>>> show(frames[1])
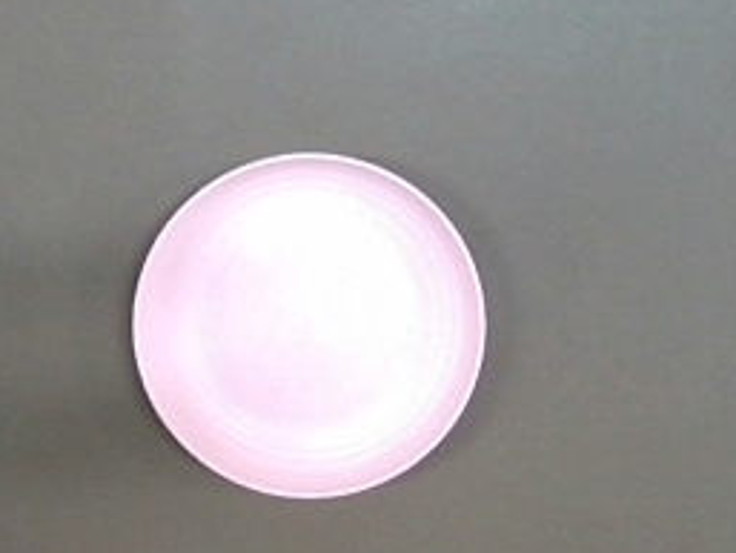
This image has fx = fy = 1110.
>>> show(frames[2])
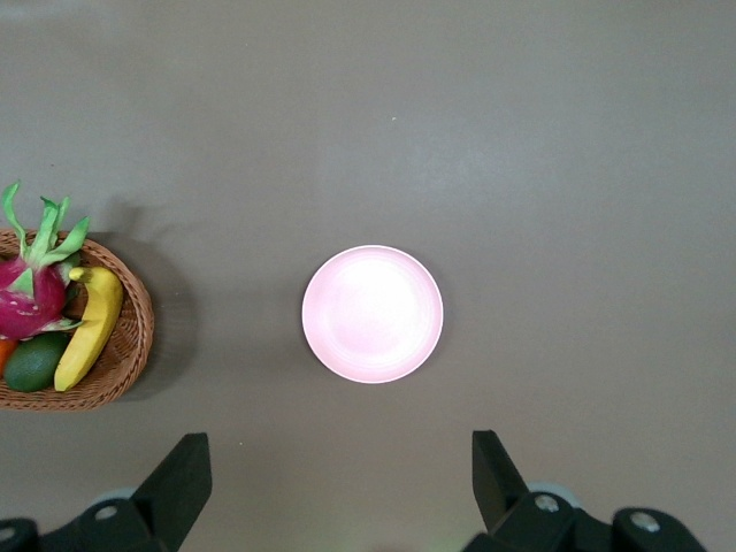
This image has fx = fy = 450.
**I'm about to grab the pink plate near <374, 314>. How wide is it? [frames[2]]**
19.7 cm

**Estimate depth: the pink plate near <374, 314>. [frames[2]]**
63.3 cm

